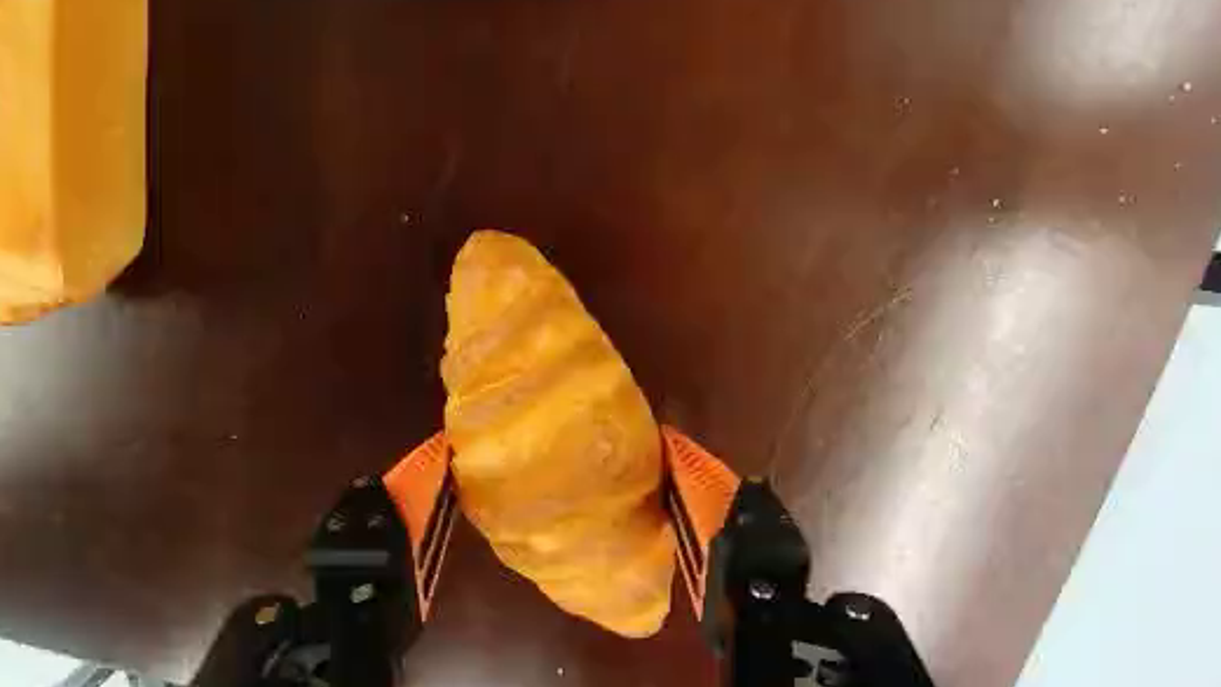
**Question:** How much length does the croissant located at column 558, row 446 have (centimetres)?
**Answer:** Approx. 11.6 centimetres

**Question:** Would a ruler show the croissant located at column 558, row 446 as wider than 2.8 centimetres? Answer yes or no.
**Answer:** Yes

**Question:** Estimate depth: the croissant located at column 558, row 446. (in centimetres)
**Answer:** Approx. 15.6 centimetres

